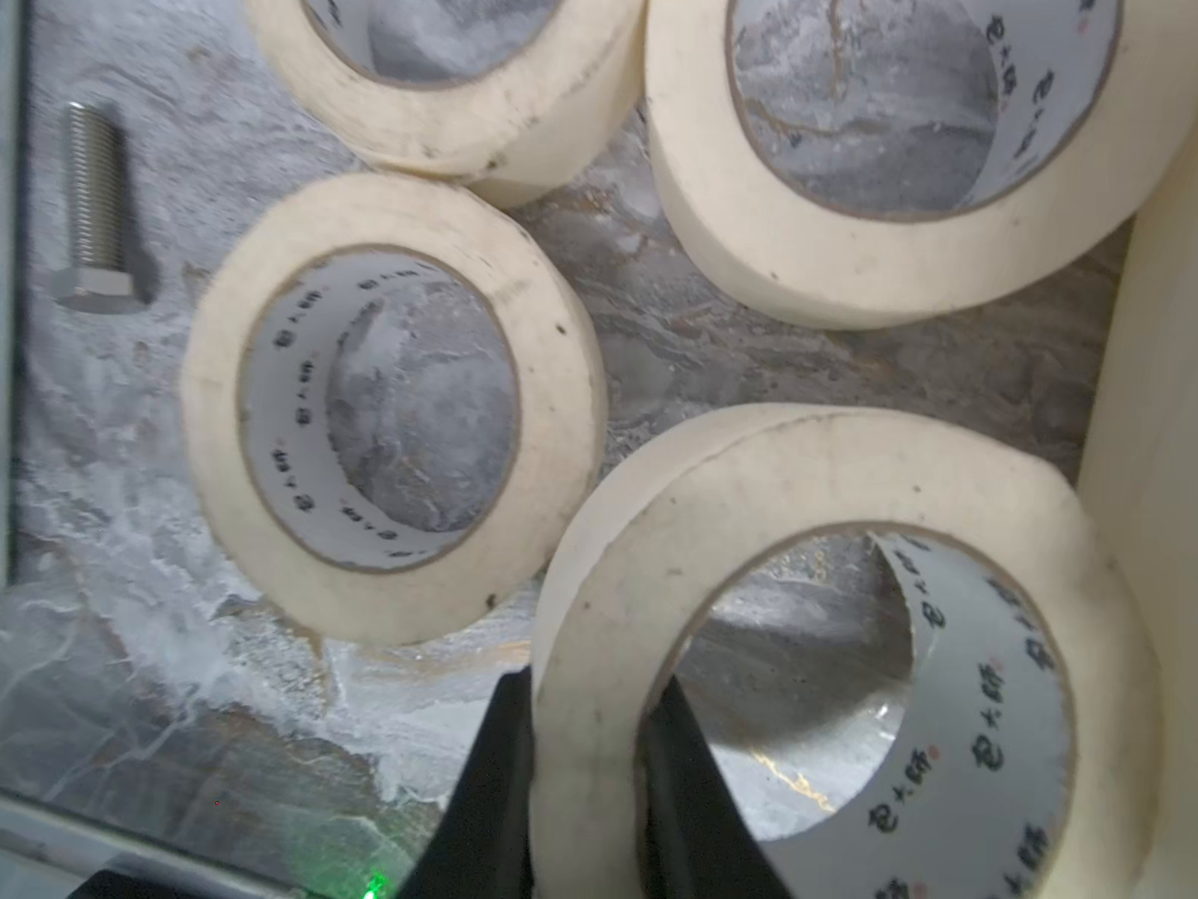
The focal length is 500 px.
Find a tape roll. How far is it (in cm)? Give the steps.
Location: (371, 578)
Endpoints: (244, 237), (532, 575)
Span in the image = √((532 − 244)² + (575 − 237)²) = 444 px
Real span ≈ 11.4 cm
Distance = focal length × real span ÷ span in the image = 500 × 11.4 ÷ 444 = 12.8 cm
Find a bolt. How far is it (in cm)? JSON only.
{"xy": [90, 285], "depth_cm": 16.1}
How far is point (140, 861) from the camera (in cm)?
18.6
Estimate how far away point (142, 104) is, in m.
0.179
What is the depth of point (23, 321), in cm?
18.9
